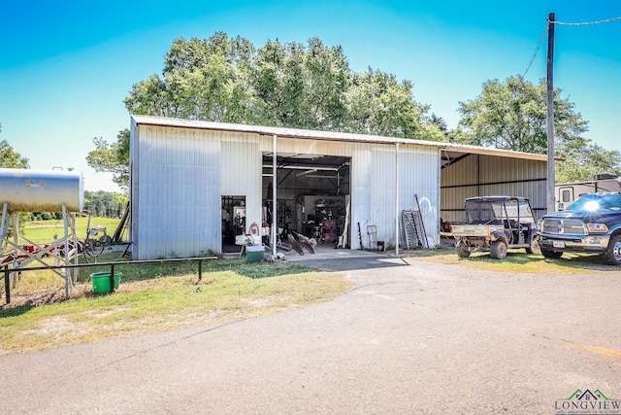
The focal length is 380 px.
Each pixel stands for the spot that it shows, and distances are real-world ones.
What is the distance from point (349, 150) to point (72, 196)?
35.1 feet

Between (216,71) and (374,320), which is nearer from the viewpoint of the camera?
(374,320)

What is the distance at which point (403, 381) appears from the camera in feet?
12.3

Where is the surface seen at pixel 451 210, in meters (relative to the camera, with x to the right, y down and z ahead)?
(9.40, 0.19, 25.45)

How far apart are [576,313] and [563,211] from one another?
8032mm

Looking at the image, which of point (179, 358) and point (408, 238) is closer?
point (179, 358)

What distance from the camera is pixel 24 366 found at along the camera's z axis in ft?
14.2

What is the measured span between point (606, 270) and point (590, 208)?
8.02ft

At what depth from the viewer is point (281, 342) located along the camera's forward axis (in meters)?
4.93

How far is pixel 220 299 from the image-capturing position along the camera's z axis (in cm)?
728

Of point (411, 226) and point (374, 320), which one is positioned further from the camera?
point (411, 226)

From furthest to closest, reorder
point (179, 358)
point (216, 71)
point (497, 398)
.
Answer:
1. point (216, 71)
2. point (179, 358)
3. point (497, 398)

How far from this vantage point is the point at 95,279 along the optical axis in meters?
7.82

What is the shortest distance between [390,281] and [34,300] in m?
7.50

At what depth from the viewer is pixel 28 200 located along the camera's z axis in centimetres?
783

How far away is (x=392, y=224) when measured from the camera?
16.6 metres

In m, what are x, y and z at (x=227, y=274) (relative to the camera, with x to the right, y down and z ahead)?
(-2.16, 1.74, 9.96)

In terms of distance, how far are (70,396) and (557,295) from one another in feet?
26.7

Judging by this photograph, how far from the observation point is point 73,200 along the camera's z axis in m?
8.09

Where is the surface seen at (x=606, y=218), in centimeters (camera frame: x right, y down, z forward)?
(898, 32, 1158)

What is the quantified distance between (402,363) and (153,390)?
2548mm

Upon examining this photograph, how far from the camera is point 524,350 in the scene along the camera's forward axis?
14.9ft

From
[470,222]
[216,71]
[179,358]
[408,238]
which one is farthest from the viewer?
[216,71]
